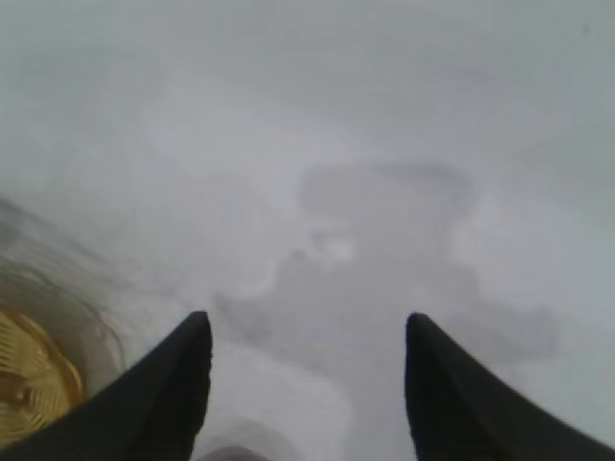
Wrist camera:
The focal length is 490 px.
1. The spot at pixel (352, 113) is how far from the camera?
24.9cm
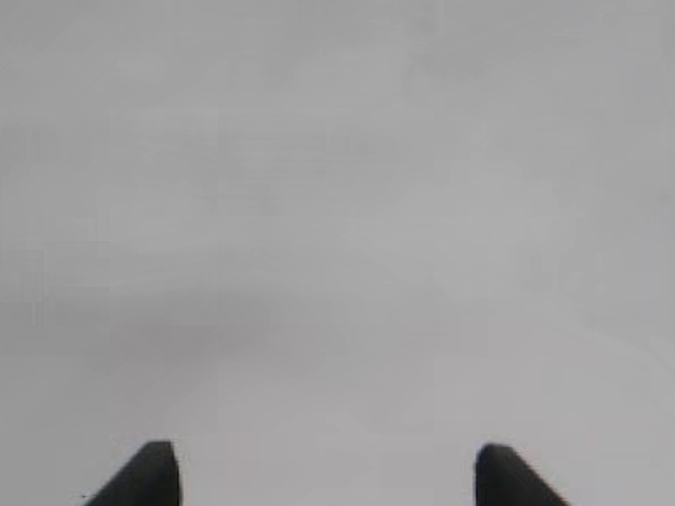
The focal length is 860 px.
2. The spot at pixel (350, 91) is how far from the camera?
40.7cm
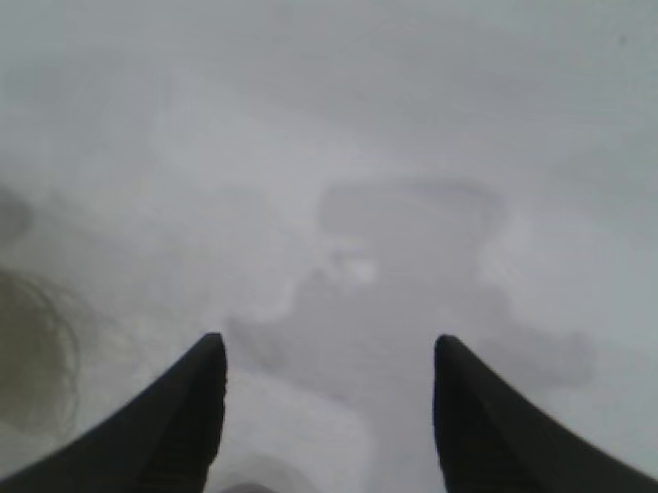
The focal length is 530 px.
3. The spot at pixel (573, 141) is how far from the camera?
23.7cm
